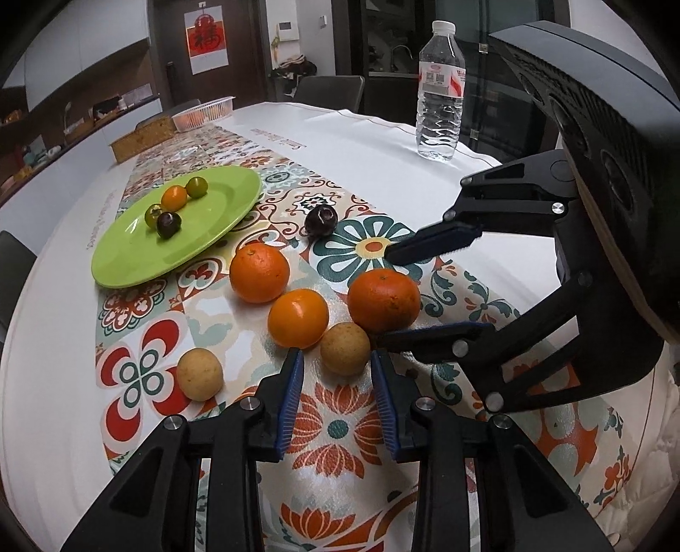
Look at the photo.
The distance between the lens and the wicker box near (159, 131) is 26.1 in.
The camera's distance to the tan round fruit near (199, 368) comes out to 4.6 in.
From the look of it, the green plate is 8.5 in from the camera.
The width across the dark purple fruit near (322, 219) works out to 1.0 in.
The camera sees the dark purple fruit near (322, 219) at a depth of 7.8 in.
